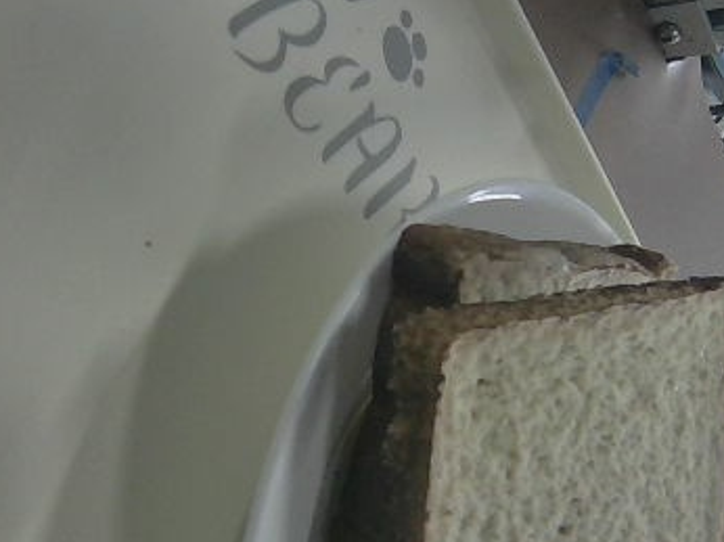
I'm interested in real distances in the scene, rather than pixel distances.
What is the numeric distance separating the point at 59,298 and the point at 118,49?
0.04 metres

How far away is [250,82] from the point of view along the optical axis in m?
0.20

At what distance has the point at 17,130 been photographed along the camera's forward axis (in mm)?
156

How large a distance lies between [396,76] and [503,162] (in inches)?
2.12

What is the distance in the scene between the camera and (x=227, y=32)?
192mm

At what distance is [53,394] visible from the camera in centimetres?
16.2

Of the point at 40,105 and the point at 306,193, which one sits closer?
the point at 40,105

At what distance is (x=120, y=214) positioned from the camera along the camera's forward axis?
0.565 ft

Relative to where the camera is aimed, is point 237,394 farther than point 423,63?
No

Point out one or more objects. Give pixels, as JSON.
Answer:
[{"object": "bread", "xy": [578, 538]}]

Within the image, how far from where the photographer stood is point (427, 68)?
245mm

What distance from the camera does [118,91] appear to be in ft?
0.56

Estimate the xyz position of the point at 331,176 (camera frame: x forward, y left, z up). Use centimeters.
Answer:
(21.6, 0.7, 2.1)

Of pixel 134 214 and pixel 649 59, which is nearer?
pixel 134 214

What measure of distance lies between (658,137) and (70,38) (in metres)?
0.27

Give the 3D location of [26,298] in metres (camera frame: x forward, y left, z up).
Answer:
(0.158, 0.054, -0.004)

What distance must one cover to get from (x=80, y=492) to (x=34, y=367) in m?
0.02

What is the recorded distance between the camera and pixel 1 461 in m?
0.15
